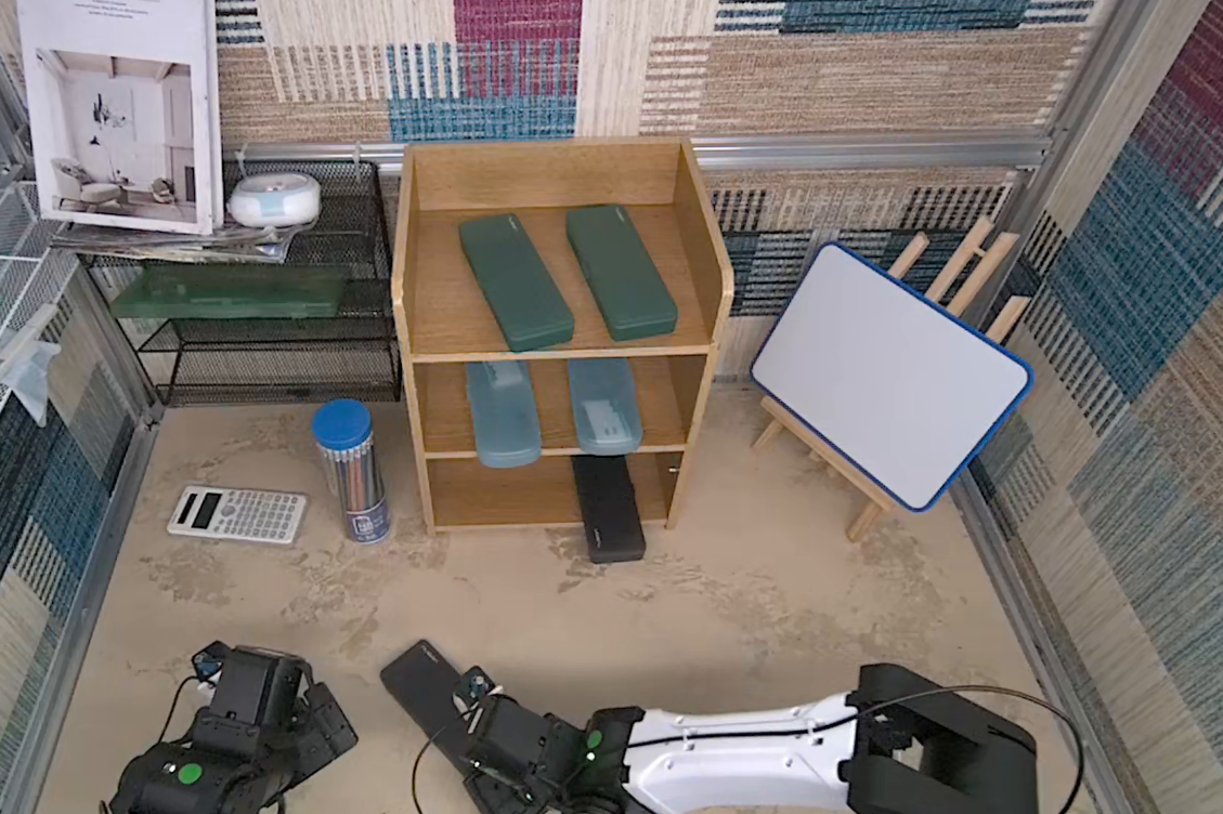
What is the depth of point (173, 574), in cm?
104.3
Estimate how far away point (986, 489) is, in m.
1.151
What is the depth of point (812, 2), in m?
0.848
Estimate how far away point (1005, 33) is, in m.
0.877
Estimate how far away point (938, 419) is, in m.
0.897
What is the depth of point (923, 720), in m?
0.484
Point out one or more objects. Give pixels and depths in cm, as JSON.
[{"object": "white calculator", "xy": [197, 512], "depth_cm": 108.5}, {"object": "Inedia magazine", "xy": [121, 18], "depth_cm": 77.2}, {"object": "wooden easel", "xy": [962, 279], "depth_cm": 91.4}, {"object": "black wire rack", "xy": [234, 359], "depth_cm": 121.1}, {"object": "blue-lid pencil canister", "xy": [343, 430], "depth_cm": 93.3}, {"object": "white round device", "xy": [263, 199], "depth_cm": 88.7}]
